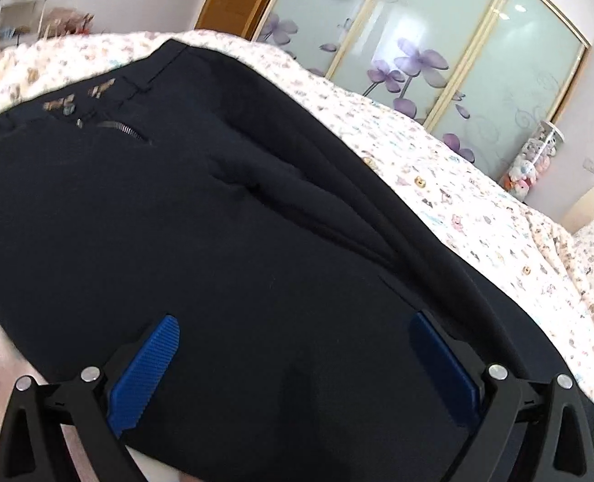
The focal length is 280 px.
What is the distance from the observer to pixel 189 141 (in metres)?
0.22

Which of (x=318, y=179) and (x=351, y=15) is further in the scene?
(x=351, y=15)

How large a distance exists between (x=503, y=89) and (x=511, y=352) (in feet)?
7.45

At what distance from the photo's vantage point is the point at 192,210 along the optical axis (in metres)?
0.17

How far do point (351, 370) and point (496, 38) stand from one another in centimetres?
242.8

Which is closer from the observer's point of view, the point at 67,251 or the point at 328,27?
the point at 67,251

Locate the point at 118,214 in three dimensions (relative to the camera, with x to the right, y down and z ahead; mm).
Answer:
(-109, -16, 145)

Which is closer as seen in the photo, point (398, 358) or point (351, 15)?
point (398, 358)

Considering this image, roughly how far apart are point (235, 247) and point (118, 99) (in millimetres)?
266

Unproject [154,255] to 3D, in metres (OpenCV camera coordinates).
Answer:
(-0.079, 0.008, 0.141)

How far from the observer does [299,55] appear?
1852 millimetres

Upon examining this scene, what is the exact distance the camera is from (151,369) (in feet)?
0.26

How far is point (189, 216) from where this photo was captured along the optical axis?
0.17 m

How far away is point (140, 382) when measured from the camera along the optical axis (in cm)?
7.0

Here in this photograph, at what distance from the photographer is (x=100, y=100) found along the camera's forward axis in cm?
24.1

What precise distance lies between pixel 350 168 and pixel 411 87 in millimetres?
2014

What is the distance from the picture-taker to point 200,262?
0.15 m
